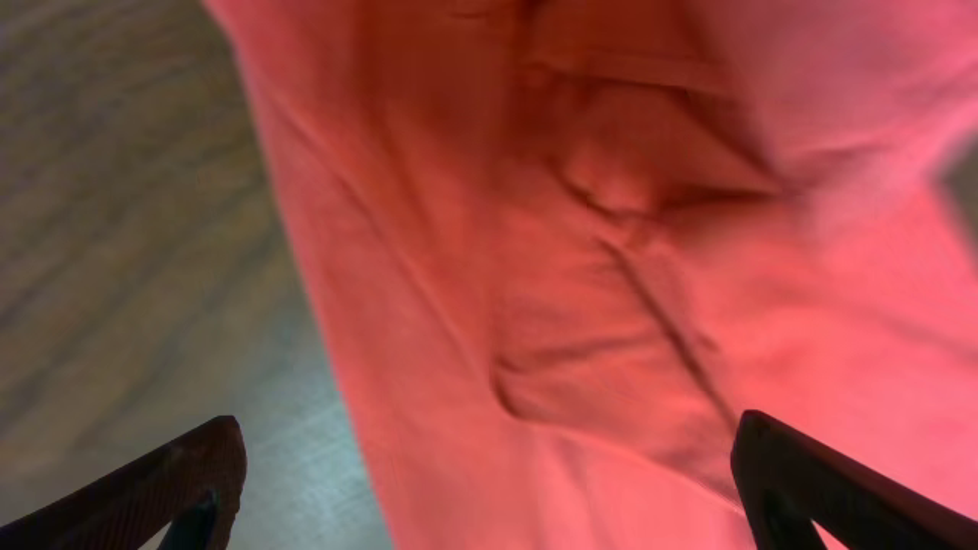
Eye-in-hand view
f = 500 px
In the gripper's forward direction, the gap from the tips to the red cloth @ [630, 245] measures 7.1 centimeters.
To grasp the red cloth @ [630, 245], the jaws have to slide right.
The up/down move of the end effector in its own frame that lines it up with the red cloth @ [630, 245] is 1.5 centimeters up.
